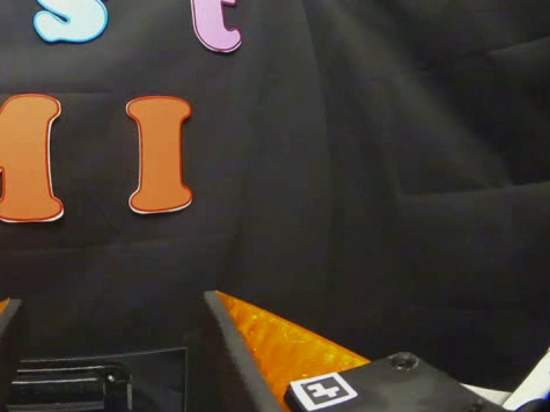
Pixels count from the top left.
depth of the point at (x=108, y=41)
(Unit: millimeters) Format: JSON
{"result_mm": 780}

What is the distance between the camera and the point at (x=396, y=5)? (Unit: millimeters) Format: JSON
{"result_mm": 1003}

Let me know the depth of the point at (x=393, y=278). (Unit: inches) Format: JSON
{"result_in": 42.4}

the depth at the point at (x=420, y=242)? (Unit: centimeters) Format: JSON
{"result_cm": 102.7}

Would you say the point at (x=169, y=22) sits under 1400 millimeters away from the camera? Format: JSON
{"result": true}

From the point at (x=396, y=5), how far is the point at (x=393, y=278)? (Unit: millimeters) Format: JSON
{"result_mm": 908}

